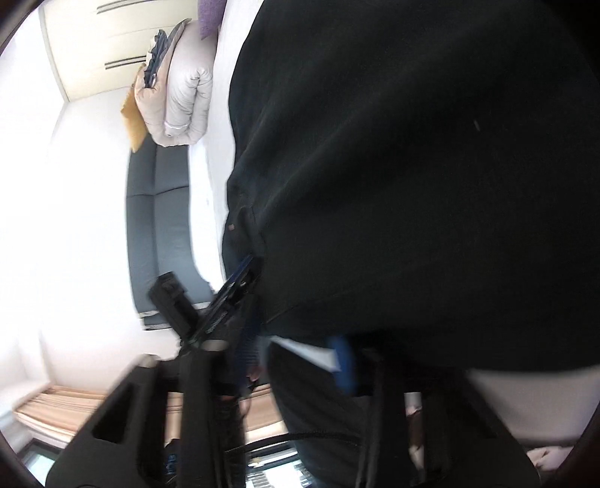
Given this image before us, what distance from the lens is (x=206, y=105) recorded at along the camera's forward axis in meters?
1.023

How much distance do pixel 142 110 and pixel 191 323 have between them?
1267 millimetres

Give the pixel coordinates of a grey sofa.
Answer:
(157, 225)

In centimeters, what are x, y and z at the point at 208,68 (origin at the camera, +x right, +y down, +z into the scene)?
(-45.5, -91.4, 86.2)

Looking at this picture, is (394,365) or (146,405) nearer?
(146,405)

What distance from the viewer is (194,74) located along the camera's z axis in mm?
829

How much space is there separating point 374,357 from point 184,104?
1.353m

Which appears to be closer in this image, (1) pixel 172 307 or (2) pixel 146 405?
(2) pixel 146 405

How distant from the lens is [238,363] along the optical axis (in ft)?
0.244

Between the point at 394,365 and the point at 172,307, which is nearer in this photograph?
the point at 394,365

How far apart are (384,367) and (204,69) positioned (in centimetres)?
130.8

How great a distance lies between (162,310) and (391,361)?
1.171 feet

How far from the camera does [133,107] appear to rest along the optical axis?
891 mm

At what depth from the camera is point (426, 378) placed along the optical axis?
0.066 m

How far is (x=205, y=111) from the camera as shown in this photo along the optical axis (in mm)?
1072

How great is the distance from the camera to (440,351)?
0.073 meters

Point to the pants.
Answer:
[412, 169]

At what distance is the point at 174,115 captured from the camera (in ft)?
3.345

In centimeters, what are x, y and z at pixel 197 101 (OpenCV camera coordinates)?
(-53.2, -77.3, 97.4)
